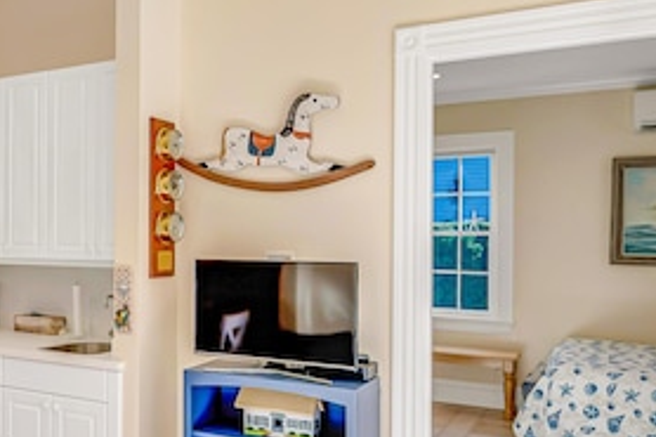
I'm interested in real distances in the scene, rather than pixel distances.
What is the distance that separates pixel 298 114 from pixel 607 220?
3.31m

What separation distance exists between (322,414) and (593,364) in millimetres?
2302

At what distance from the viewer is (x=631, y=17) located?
8.72 ft

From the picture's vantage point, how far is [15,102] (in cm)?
356

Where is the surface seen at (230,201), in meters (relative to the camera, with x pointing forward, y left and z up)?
(3.22, 0.46, 0.07)

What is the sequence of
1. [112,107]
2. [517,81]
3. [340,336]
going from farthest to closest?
1. [517,81]
2. [112,107]
3. [340,336]

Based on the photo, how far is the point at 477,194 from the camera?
6033 millimetres

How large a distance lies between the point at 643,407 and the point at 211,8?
3169mm

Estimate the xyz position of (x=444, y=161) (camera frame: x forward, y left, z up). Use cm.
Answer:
(615, -89, 46)

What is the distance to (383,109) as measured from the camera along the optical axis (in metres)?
2.97

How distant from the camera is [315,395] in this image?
2709 mm

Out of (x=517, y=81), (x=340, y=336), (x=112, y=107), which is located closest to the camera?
(x=340, y=336)

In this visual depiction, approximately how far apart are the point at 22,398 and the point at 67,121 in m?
1.38

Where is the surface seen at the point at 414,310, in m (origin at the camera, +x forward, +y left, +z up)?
(2.89, -0.31, -0.36)

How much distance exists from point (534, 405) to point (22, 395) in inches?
118

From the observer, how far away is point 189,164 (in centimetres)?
325

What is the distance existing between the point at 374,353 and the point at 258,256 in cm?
65

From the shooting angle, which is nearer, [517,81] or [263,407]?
[263,407]

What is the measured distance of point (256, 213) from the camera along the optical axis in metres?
3.18

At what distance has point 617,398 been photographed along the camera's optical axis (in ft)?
14.3

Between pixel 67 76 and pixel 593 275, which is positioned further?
pixel 593 275

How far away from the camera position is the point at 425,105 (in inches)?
115
